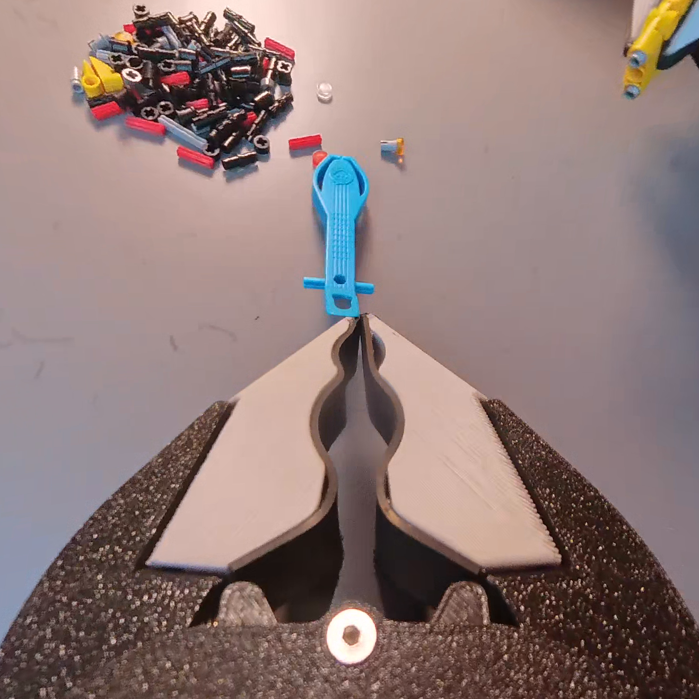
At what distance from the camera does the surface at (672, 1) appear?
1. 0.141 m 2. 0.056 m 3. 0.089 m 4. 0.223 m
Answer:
1
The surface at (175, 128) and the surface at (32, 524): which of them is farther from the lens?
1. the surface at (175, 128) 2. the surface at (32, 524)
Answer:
1
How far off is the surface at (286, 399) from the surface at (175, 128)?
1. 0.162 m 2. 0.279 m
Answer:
1
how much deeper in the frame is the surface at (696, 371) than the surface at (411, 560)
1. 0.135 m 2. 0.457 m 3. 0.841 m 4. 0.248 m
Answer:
1
